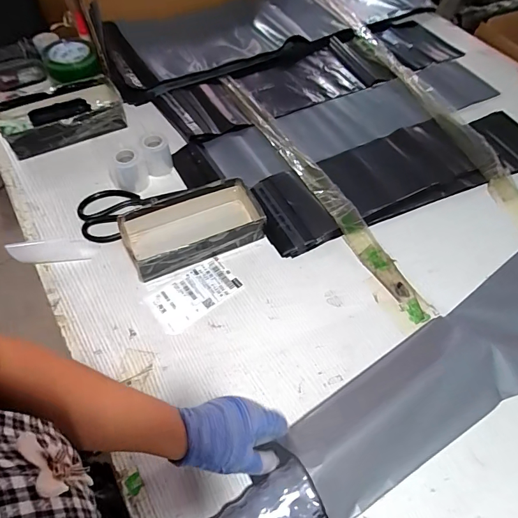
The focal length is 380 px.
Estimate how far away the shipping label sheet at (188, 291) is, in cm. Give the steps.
Opposite edges: (157, 320), (228, 268)
Actual size ~ 13.6 cm
Size in the image = sqrt((228 - 157)**2 + (320 - 268)**2) = 88 px
Depth = focal length * actual size / size in the image = 380 * 13.6 / 88 = 58.7 cm
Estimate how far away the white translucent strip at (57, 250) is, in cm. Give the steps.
Opposite edges: (7, 252), (98, 246)
Actual size ~ 14.4 cm
Size in the image = sqrt((98 - 7)**2 + (252 - 246)**2) = 91 px
Depth = focal length * actual size / size in the image = 380 * 14.4 / 91 = 60.1 cm
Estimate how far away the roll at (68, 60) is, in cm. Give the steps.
Opposite edges: (42, 61), (100, 62)
Actual size ~ 11.8 cm
Size in the image = sqrt((100 - 42)**2 + (62 - 61)**2) = 58 px
Depth = focal length * actual size / size in the image = 380 * 11.8 / 58 = 77.3 cm
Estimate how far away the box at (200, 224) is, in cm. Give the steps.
Opposite edges: (127, 253), (259, 203)
Actual size ~ 23.1 cm
Size in the image = sqrt((259 - 127)**2 + (253 - 203)**2) = 141 px
Depth = focal length * actual size / size in the image = 380 * 23.1 / 141 = 62.3 cm
